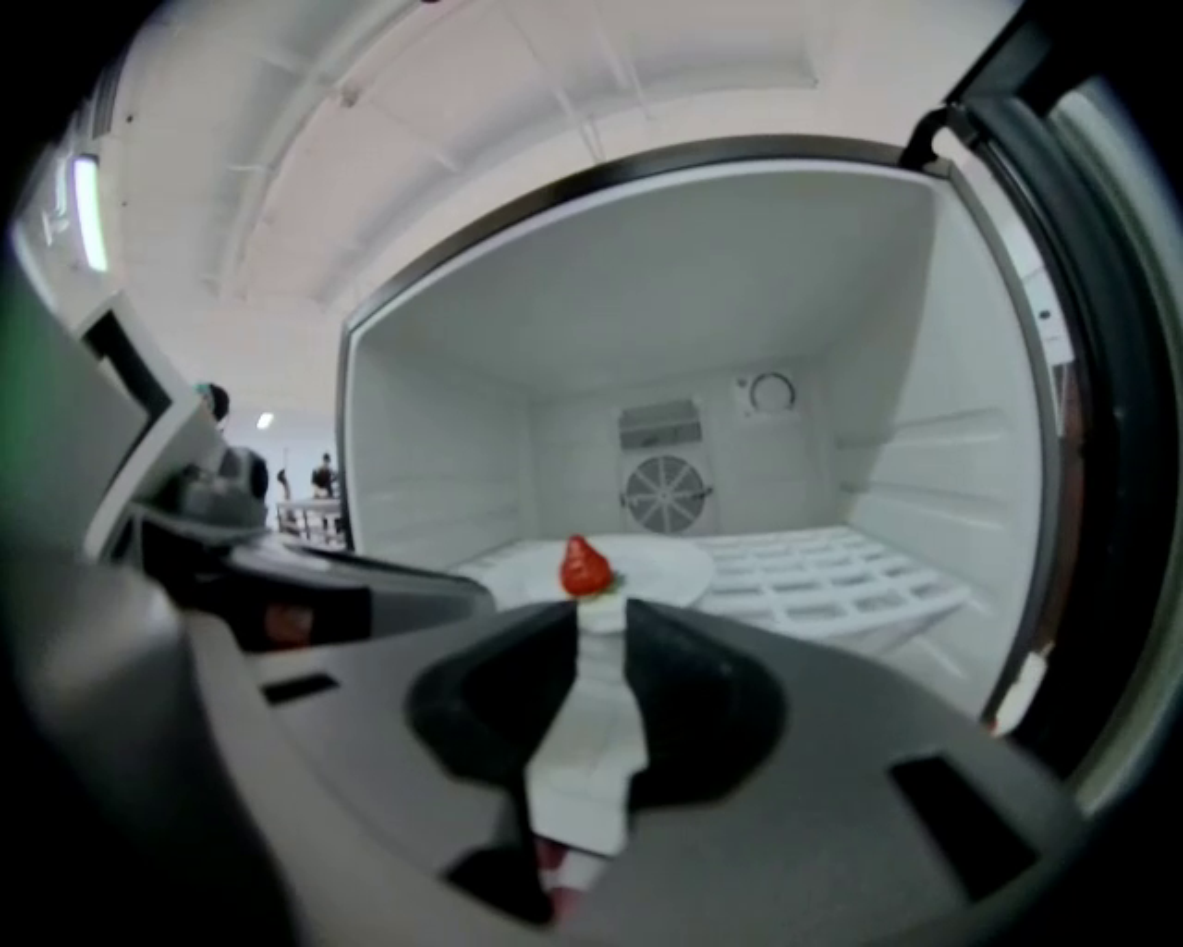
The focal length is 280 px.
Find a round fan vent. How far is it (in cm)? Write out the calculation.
Pixel: (662, 491)
Edge pixels: (637, 466), (693, 522)
Apparent size = √((693 − 637)² + (522 − 466)²) = 79 px
Actual size ≈ 8.2 cm
Depth = focal length × actual size ÷ apparent size = 280 × 8.2 ÷ 79 = 29.1 cm
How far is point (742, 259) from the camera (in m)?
0.12
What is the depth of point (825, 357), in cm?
20.6
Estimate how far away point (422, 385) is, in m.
0.21
